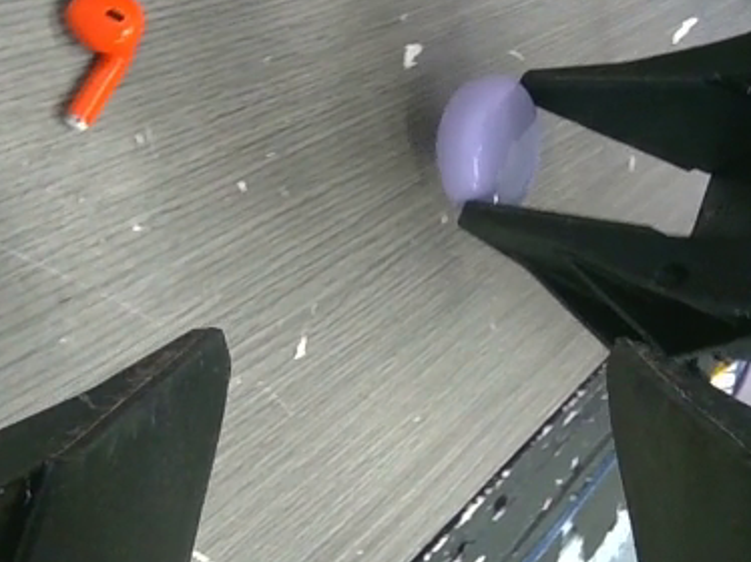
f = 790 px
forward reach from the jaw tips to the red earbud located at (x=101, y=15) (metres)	0.072
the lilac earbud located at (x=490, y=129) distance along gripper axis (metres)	0.112
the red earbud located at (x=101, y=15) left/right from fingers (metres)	left 0.071
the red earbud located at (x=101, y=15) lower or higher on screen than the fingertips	higher
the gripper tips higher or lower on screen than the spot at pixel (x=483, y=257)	lower
